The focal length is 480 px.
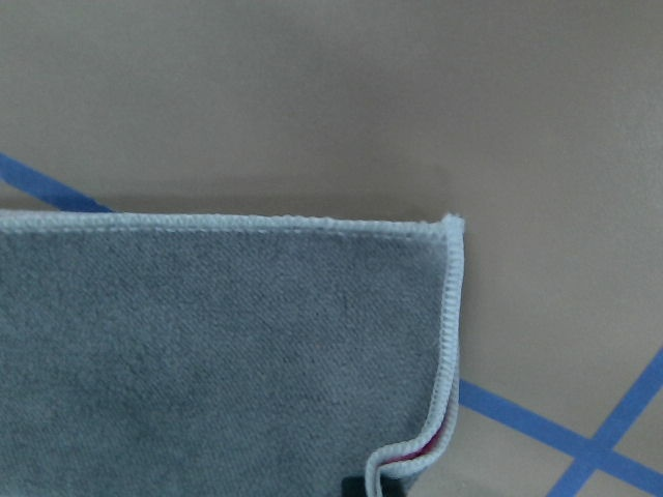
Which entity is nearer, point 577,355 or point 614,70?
point 614,70

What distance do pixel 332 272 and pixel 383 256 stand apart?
1.9cm

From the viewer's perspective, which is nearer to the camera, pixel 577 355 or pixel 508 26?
pixel 508 26

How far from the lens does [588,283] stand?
0.552 feet

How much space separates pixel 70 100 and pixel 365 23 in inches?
4.10

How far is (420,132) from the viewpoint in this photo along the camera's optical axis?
0.163m

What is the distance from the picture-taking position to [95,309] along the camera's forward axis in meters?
0.166

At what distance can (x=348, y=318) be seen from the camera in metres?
0.163

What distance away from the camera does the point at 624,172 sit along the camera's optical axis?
160mm

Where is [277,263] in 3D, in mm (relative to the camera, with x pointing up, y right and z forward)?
(-6, -19, 164)

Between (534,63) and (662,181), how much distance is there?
59 mm

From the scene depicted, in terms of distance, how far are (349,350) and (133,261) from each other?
81 millimetres

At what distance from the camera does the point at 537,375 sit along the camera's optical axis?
0.176 meters

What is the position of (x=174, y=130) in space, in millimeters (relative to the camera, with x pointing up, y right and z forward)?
(41, -55, 168)

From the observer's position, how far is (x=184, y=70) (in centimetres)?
16.3

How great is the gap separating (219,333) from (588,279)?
13.1cm

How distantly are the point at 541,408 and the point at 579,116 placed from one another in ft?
0.348

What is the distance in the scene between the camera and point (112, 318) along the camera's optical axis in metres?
0.166

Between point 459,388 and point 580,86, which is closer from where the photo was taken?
point 580,86

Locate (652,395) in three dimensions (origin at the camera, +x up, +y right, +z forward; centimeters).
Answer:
(-5.5, 11.8, 17.5)

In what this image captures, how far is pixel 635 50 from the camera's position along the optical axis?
0.150 metres
